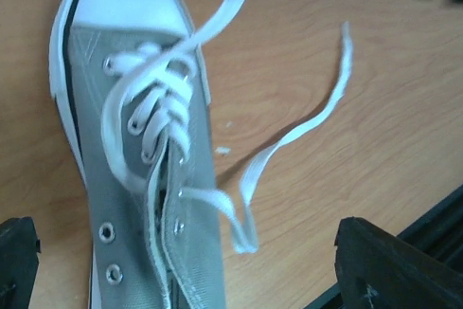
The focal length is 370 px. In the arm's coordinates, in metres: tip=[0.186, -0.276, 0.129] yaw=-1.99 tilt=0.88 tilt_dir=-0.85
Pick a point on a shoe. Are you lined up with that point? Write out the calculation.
Shoe: at (129, 86)
Spot straight below the gripper: (111, 240)
Offset right in the image ≈ 0.003 m
Offset up in the image ≈ 0.068 m
Image right, in the arm's axes = (cos(yaw), sin(yaw)) = (cos(-1.99), sin(-1.99)) = (-0.407, -0.913)
Image up, in the arm's axes = (-sin(yaw), cos(yaw)) = (0.913, -0.407)
Move = offset right × image right + offset up × image up = 0.003 × (-0.407, -0.913) + 0.068 × (0.913, -0.407) = (0.061, -0.030) m
Target = tip + move = (0.186, -0.276) + (0.061, -0.030) = (0.247, -0.306) m
Length of the move = √(0.061² + (-0.030)²) = 0.068 m
Lined up (within 0.02 m)? 0.068 ≥ 0.02, so no
